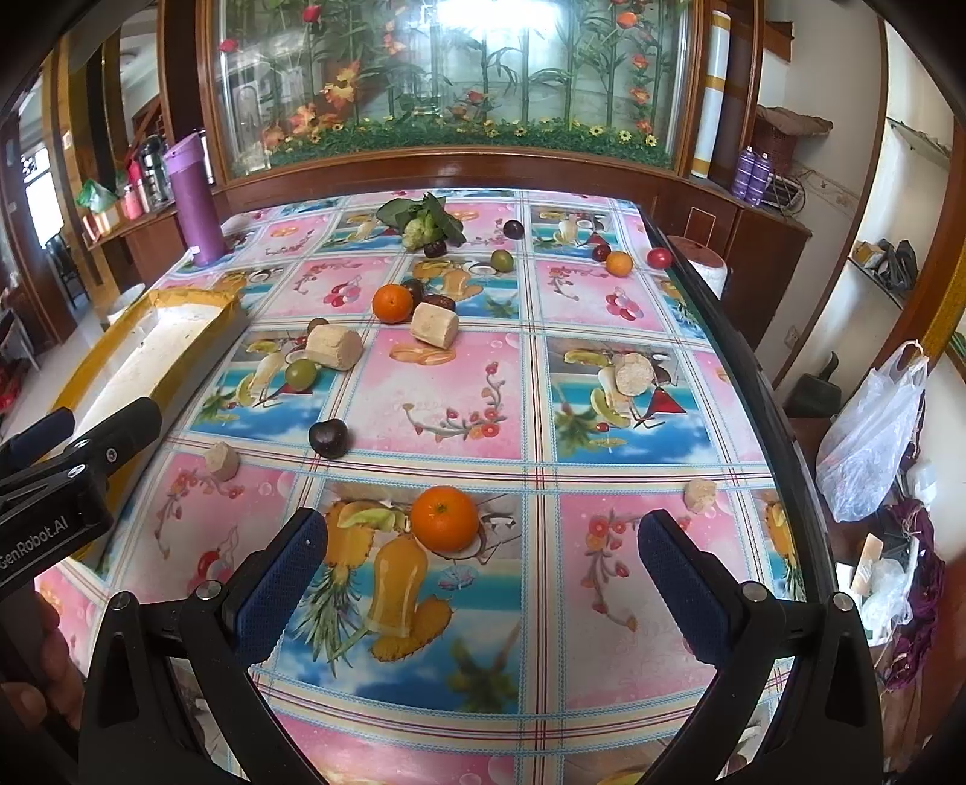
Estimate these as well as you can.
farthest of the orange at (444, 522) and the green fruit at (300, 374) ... the green fruit
